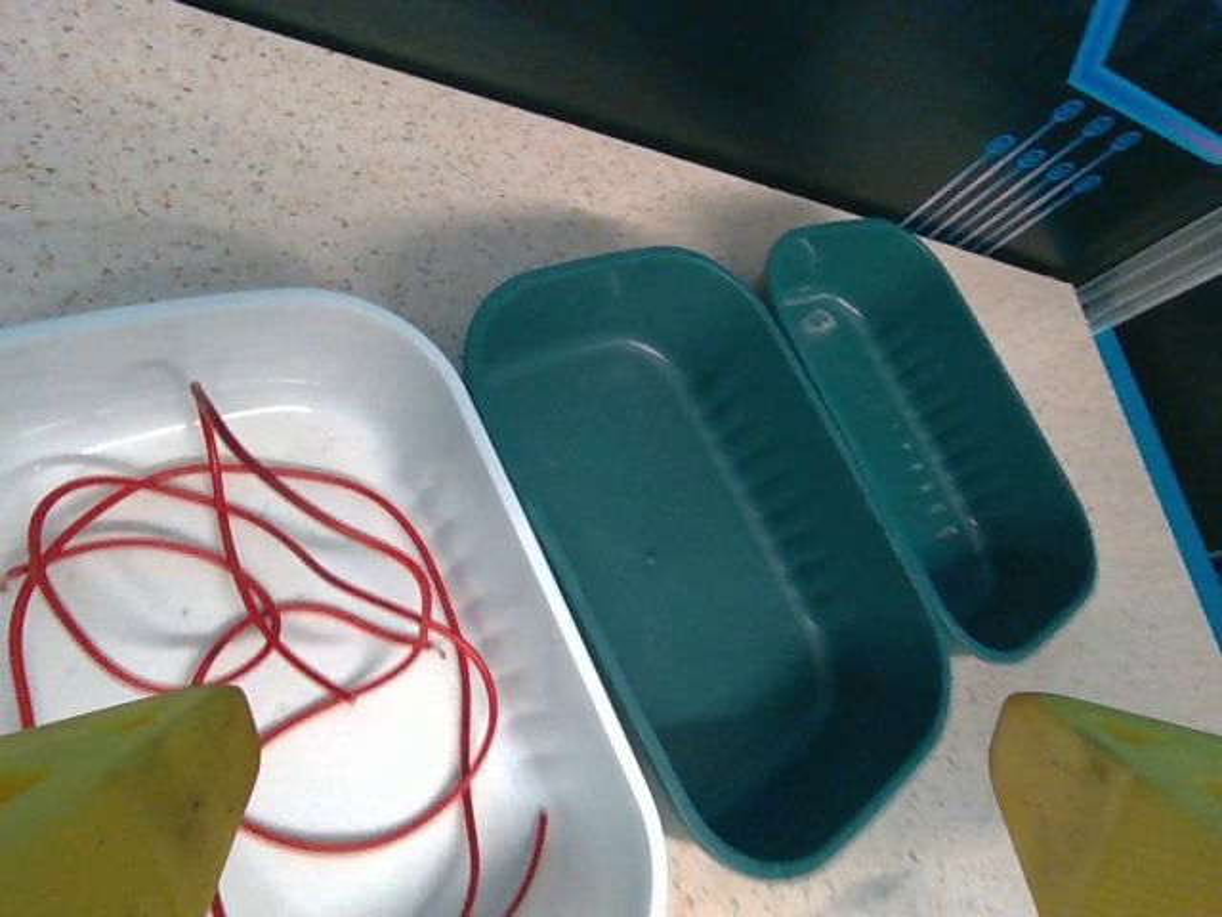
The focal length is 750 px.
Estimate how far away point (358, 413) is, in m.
0.289
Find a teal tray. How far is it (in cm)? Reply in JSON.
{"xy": [749, 602], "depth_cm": 36.4}
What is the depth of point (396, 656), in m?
0.274
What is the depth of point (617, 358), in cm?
37.9
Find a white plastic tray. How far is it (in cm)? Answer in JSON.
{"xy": [329, 383], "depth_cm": 27.9}
